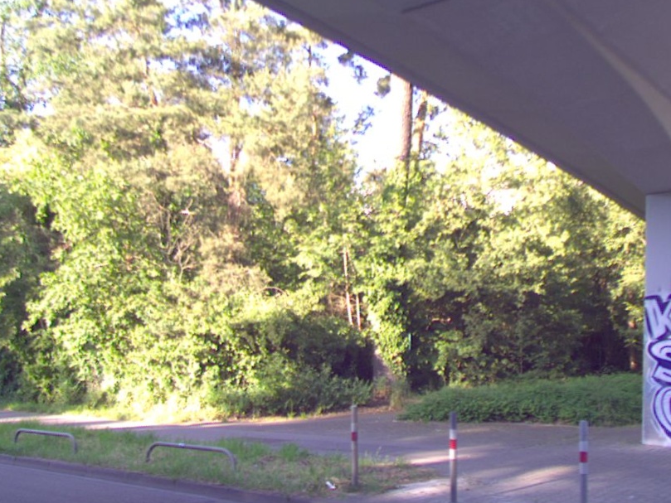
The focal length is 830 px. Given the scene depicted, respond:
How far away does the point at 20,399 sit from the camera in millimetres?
23475

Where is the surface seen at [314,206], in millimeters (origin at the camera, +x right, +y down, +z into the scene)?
(-514, -1042, 20293)

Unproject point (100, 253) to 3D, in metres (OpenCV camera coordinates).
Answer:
(-5.82, 0.07, 20.37)

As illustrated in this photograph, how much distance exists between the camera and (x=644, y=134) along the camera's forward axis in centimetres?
1130

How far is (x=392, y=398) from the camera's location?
20.6 meters

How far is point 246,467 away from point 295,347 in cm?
875

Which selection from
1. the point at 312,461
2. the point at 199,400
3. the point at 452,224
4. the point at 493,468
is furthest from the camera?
the point at 452,224

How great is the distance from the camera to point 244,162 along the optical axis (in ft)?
66.6

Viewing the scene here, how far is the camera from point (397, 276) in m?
21.3

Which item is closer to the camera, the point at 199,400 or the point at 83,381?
the point at 199,400

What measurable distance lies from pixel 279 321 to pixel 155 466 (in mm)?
8098

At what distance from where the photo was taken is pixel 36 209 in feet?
67.3

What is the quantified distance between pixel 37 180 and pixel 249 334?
680cm

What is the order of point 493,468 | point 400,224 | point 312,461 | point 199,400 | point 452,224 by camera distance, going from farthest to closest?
point 452,224, point 400,224, point 199,400, point 312,461, point 493,468

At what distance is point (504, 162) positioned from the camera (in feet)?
71.0

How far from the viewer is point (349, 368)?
2199 cm

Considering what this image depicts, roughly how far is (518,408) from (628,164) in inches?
257

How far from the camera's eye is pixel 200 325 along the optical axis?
19.5 m

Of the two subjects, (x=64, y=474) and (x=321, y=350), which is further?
(x=321, y=350)

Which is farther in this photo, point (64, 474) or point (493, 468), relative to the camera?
point (64, 474)

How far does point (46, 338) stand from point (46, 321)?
445 mm

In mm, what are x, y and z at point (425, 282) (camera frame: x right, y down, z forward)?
(2444, 829, 22806)

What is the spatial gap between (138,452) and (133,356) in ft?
27.6
